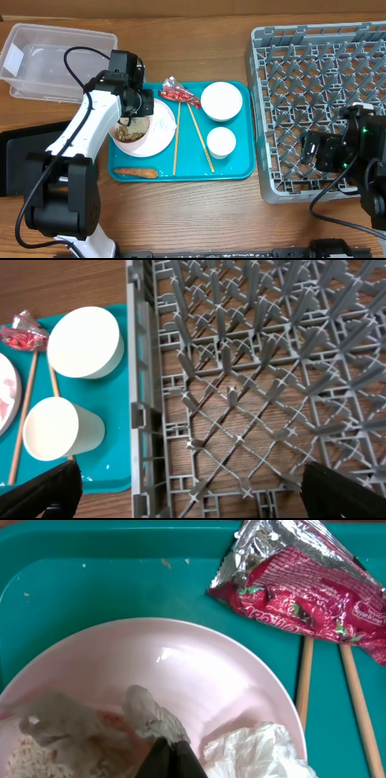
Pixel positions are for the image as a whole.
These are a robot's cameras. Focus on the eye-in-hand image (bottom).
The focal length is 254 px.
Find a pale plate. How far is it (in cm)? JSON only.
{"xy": [218, 669], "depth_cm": 15.0}
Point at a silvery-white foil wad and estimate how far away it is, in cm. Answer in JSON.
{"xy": [257, 761], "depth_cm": 13.8}
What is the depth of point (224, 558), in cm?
15.1
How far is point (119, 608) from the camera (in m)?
0.151
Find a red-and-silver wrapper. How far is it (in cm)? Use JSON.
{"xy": [312, 590], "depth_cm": 12.9}
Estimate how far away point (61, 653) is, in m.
0.133
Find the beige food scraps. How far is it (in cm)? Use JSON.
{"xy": [39, 763], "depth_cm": 13.7}
